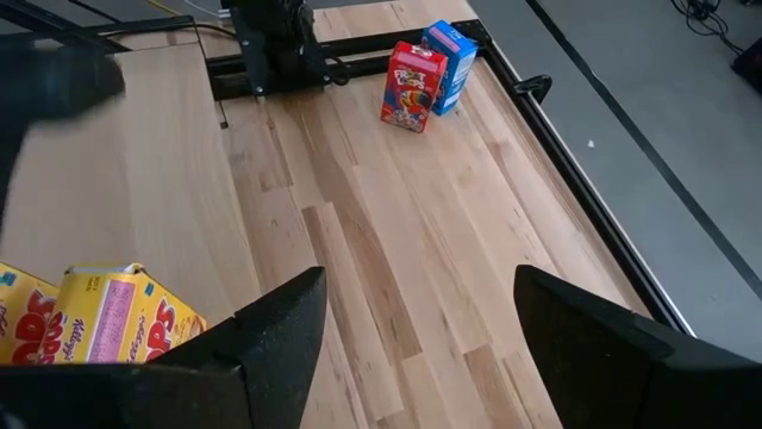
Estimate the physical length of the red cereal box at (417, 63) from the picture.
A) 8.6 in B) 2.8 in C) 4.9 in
C

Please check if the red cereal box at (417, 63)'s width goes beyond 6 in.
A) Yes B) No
B

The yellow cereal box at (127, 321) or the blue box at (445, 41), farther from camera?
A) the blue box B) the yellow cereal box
A

